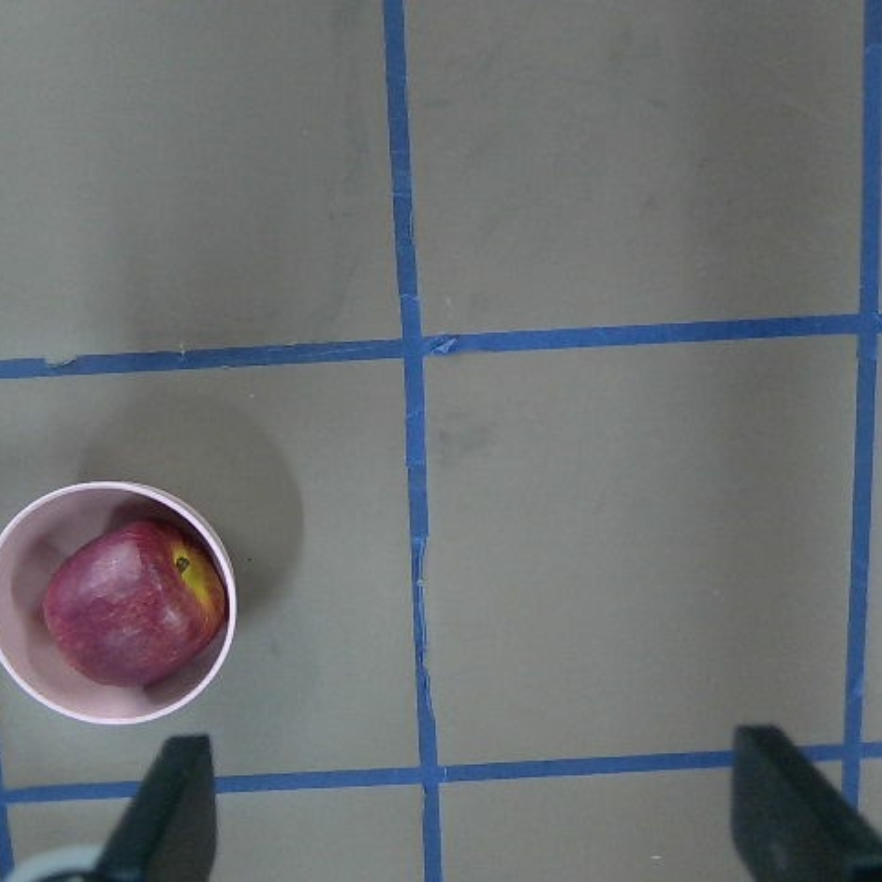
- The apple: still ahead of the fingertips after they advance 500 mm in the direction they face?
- No
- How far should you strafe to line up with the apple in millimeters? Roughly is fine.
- 139 mm to the left
